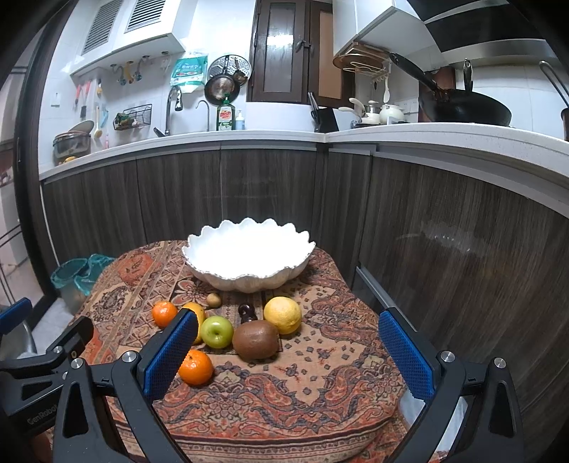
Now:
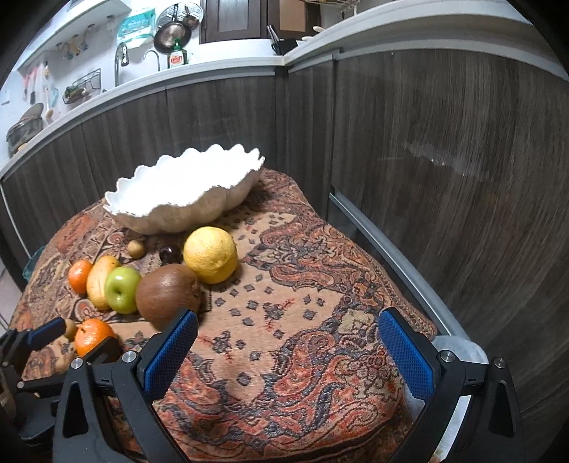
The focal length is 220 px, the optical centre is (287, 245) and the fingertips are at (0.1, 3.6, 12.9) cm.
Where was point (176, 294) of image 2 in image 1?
[269, 340]
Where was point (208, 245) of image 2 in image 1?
[287, 310]
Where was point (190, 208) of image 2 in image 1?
[265, 280]
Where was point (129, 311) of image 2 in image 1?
[221, 346]
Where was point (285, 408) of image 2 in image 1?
[331, 407]
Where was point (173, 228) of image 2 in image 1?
[246, 290]
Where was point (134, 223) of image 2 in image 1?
[216, 281]
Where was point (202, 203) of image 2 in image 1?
[275, 277]
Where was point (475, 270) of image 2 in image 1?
[457, 331]
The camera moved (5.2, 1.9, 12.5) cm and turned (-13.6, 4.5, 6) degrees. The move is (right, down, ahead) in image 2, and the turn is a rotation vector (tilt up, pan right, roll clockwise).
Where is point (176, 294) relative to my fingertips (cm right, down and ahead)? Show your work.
In image 1: (269, 340)
Lens distortion: too large to triangulate
Depth by eye ≈ 15.4 cm
Right of the camera ≈ -8.7 cm
Down from the camera ≈ 3.9 cm
Offset = (right, down, depth) - fingertips = (-8.7, 3.9, 15.4) - (0.1, 3.6, 12.9) = (-8.8, 0.3, 2.5) cm
Between the fingers? no
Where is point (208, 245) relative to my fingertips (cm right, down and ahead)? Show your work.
In image 1: (287, 310)
Lens distortion: small
With the camera's turn undone = (287, 310) rotated by (13.6, -4.5, -6) degrees = (274, 257)
Shift in x = 274 - 208 = 66 px
Pixels from centre = 274 - 287 = -13 px
Depth = (focal length × move right - pixels from centre × move ahead) / shift = (220 × 5.2 - (-13) × 12.5) / 66 = (1144 - (-162.5)) / 66 = 1306.5 / 66 = 19.8 cm
Right of the camera ≈ -7.4 cm
Down from the camera ≈ 0.0 cm
Offset = (right, down, depth) - fingertips = (-7.4, 0.0, 19.8) - (0.1, 3.6, 12.9) = (-7.5, -3.6, 6.9) cm
Between the fingers? no
